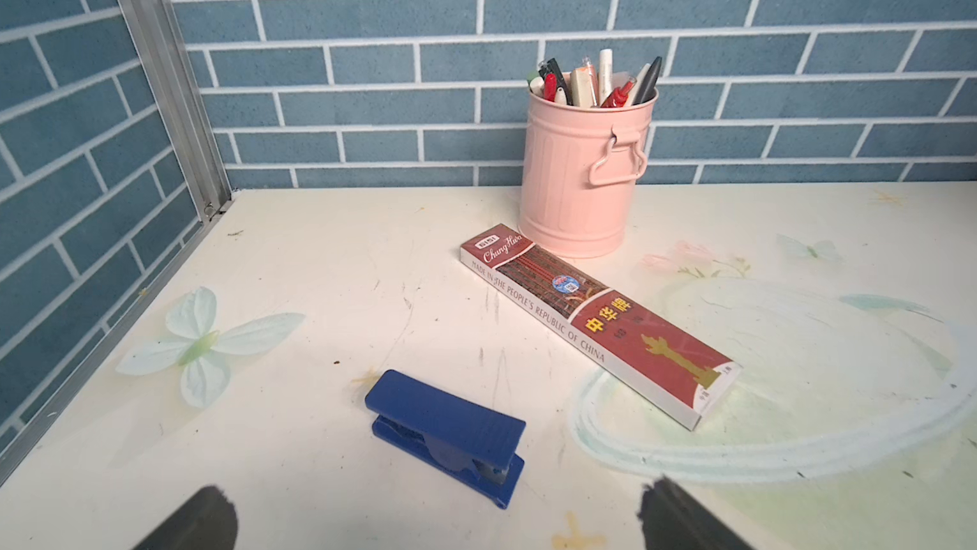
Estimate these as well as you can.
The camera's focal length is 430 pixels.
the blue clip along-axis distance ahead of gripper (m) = 0.08
